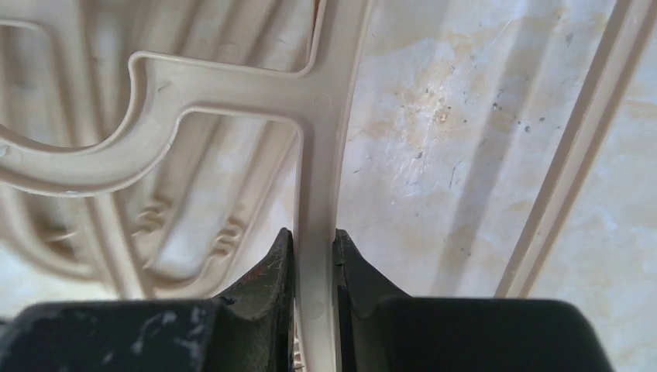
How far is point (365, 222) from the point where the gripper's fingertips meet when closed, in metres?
0.05

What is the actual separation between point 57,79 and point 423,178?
0.619 ft

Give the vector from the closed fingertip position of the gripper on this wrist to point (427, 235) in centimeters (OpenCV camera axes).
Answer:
(6.1, 0.7, 4.4)

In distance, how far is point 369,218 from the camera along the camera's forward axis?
0.623 feet

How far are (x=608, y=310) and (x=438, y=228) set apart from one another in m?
0.13

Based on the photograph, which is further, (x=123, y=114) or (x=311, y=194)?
(x=123, y=114)

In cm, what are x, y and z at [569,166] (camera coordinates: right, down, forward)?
(12.7, -1.2, 17.5)

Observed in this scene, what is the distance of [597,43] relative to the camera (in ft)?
0.50

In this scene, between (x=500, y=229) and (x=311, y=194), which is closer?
(x=311, y=194)

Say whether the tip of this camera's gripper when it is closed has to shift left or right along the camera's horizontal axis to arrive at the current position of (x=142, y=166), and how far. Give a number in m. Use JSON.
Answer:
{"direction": "left", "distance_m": 0.059}

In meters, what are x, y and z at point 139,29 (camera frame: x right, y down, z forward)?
(-0.089, -0.074, 0.155)

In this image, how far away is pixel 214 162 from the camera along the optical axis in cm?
18.0

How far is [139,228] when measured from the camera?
0.19 metres

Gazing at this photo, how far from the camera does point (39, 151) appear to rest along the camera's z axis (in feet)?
0.36

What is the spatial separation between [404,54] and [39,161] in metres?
0.15

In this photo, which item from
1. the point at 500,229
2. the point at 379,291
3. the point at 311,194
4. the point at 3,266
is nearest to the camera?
the point at 379,291

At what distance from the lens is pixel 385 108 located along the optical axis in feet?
0.55

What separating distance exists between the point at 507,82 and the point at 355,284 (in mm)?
134

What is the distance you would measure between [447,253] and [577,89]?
0.11m

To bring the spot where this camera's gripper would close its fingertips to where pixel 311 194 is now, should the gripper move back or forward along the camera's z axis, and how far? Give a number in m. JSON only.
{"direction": "back", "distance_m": 0.033}

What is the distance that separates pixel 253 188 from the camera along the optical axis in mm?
185

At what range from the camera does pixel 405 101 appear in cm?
16.5

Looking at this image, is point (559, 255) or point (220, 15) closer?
point (220, 15)

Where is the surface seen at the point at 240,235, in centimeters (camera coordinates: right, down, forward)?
(-5.2, 2.8, 19.7)

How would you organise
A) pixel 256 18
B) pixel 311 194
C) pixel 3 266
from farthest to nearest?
pixel 3 266, pixel 256 18, pixel 311 194

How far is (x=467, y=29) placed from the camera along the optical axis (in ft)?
0.50

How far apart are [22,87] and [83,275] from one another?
0.11m
